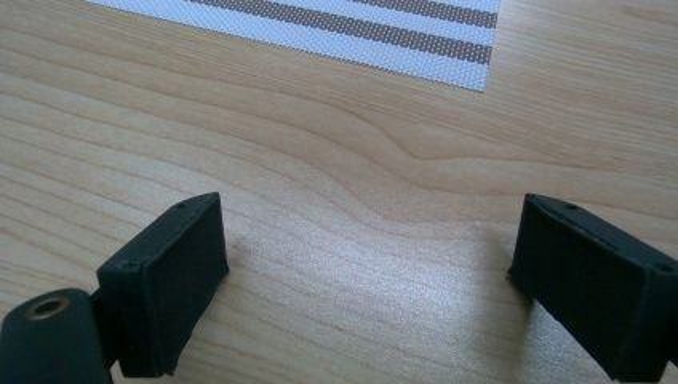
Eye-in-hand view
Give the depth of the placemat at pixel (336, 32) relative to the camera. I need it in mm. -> 147 mm.
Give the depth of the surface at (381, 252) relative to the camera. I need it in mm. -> 105 mm.
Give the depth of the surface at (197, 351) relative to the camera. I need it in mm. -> 93 mm.
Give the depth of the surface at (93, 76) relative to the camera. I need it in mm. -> 137 mm.
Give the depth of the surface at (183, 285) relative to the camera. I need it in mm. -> 69 mm.
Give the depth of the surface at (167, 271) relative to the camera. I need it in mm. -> 63 mm.
